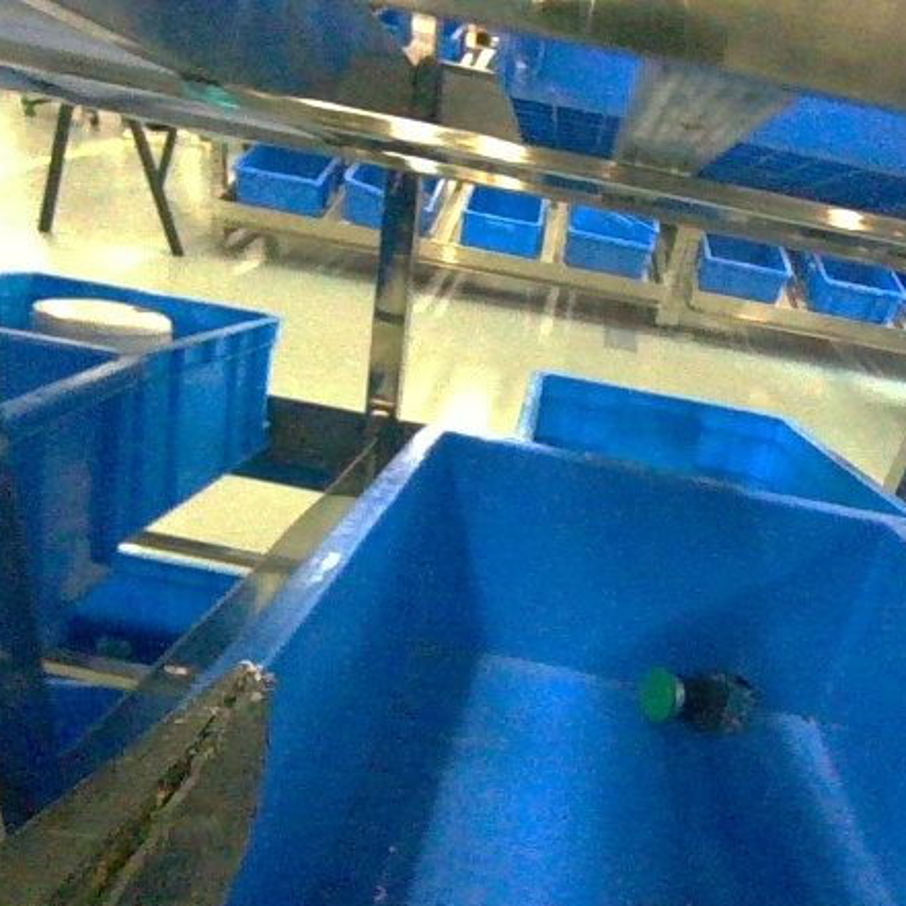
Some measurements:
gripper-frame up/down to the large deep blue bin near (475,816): down 32.4 centimetres
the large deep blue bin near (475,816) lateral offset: left 4.7 centimetres
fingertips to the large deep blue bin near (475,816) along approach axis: 25.3 centimetres
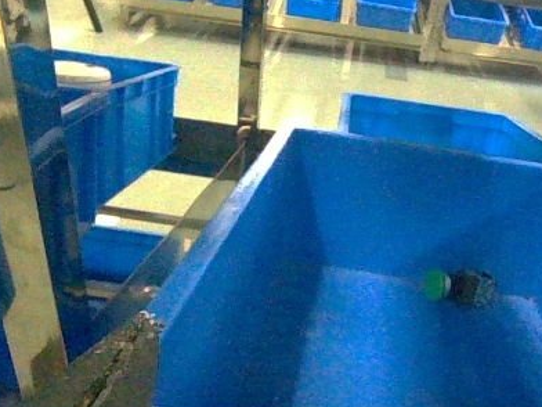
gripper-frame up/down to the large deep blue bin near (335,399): down 31.8 centimetres
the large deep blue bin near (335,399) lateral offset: left 1.5 centimetres
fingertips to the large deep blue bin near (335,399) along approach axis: 26.6 centimetres
